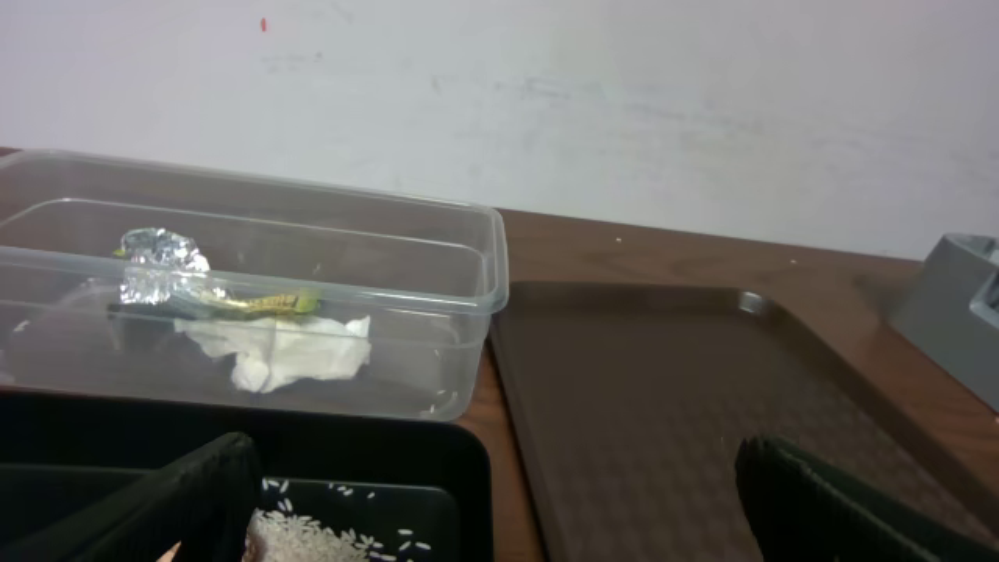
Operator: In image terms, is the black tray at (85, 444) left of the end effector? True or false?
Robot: true
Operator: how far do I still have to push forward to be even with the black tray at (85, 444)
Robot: 11.7 cm
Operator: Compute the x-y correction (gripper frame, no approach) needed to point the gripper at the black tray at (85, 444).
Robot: left: 20.7 cm, then down: 11.0 cm
